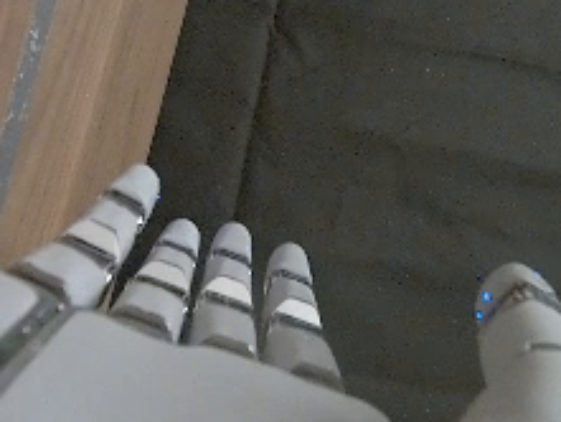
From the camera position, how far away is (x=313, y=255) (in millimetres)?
512

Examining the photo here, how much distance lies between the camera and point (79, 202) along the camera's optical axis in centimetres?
34.0

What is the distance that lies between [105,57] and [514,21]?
0.386 meters

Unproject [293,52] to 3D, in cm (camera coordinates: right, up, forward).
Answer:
(1.1, 13.3, 51.6)

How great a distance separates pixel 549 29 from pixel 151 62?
14.46 inches

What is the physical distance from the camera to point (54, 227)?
310 mm

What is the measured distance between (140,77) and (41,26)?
0.170m

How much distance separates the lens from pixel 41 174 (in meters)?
0.277

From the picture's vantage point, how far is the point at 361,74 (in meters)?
0.520

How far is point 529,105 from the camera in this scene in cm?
52.8

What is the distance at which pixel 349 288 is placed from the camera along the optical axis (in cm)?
51.4

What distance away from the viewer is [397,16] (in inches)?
20.62

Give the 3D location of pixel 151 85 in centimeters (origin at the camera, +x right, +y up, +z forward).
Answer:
(-10.2, 9.0, 44.1)

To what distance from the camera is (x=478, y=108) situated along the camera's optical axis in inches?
20.69

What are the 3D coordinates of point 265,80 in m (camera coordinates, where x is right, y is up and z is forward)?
(-0.014, 0.109, 0.514)
